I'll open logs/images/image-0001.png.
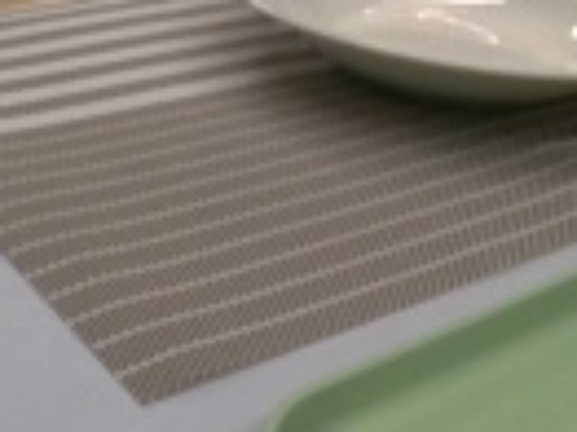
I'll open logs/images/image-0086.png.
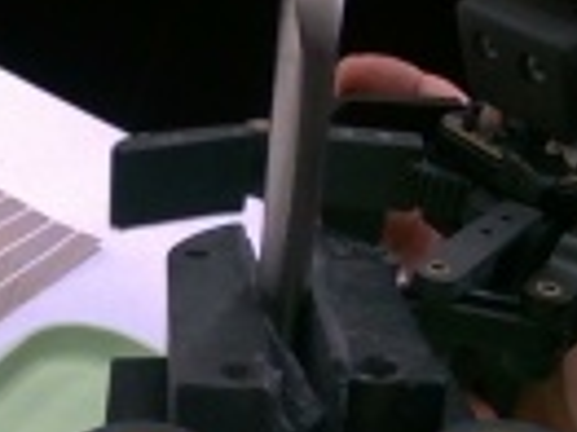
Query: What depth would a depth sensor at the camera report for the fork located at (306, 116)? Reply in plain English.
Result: Its depth is about 0.089 m.
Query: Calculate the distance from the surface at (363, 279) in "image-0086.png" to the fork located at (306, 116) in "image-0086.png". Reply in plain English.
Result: They're about 0.018 m apart.
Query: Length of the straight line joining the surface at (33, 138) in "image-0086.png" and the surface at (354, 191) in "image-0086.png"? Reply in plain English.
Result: Roughly 0.274 m in a straight line.
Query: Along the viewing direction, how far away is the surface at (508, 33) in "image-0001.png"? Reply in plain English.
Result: That's 0.481 m.
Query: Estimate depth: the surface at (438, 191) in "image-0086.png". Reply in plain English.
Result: Roughly 0.268 m from the viewpoint.
